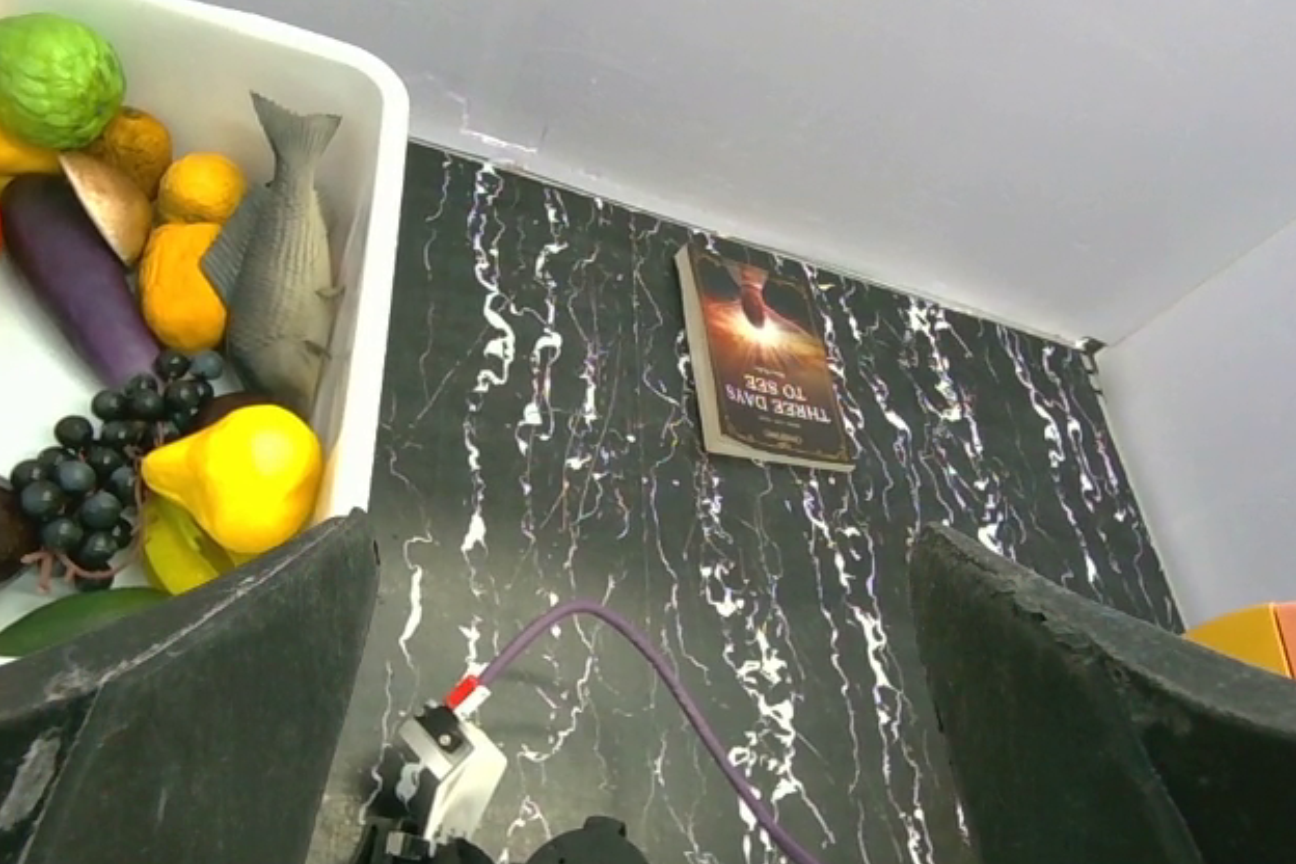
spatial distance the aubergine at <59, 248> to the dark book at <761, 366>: 52.3 cm.
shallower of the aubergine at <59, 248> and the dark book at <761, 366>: The aubergine.
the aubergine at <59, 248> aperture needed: 4.8 cm.
